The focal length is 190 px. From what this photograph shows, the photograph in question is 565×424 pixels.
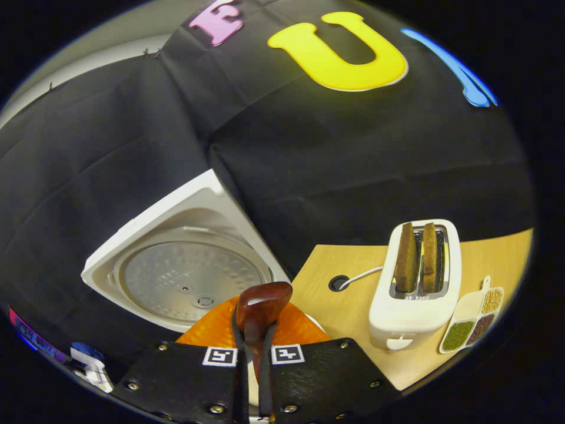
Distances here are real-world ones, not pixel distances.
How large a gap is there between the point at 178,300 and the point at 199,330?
15.9cm

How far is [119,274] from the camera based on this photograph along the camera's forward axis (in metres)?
0.138

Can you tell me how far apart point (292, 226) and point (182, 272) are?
490mm

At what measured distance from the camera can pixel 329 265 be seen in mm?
490

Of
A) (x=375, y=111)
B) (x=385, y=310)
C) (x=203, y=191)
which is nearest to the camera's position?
(x=203, y=191)

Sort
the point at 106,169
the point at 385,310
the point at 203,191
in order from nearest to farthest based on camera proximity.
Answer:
the point at 203,191 → the point at 385,310 → the point at 106,169

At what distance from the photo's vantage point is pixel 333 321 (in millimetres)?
335

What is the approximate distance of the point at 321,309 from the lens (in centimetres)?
37.7

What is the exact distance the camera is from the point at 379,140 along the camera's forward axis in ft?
1.248

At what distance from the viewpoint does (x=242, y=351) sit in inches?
2.58

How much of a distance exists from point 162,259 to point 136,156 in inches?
25.57

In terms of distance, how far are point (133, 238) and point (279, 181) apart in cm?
48.3

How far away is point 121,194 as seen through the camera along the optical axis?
0.512 meters

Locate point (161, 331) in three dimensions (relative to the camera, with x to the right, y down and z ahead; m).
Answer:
(-0.473, 0.573, 0.510)

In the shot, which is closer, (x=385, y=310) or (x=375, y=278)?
(x=385, y=310)

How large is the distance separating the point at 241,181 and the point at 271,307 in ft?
1.899

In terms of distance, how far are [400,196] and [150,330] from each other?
102.2 cm

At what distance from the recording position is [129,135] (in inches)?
19.65

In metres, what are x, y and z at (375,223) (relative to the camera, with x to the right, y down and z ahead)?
(0.286, 0.037, 0.530)

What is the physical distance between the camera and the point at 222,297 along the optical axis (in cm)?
21.2

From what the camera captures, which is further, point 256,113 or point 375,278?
point 256,113

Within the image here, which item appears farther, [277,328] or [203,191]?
[203,191]

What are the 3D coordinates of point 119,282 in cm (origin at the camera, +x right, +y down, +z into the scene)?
(-17.9, 9.2, 13.9)
